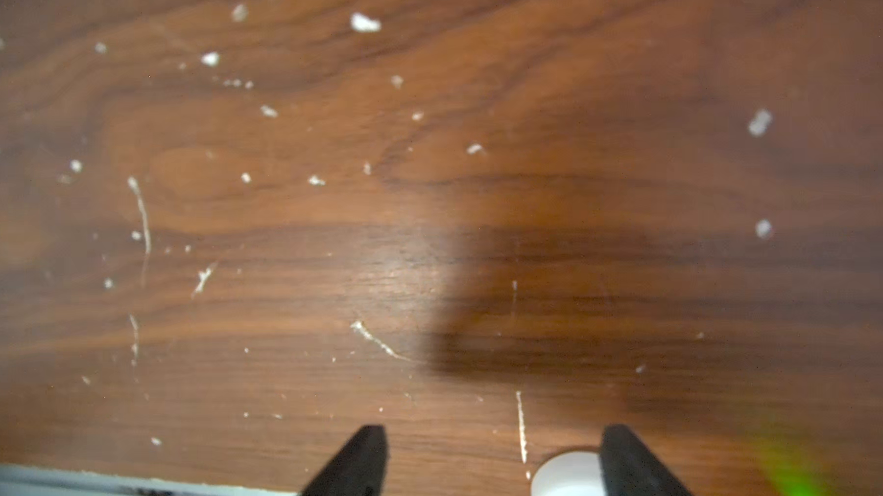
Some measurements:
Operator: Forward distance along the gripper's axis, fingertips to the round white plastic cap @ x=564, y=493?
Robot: Around 0.6 cm.
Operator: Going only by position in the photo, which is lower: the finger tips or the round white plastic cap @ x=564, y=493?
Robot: The round white plastic cap @ x=564, y=493.
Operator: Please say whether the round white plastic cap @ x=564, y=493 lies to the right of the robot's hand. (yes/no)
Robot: Yes.
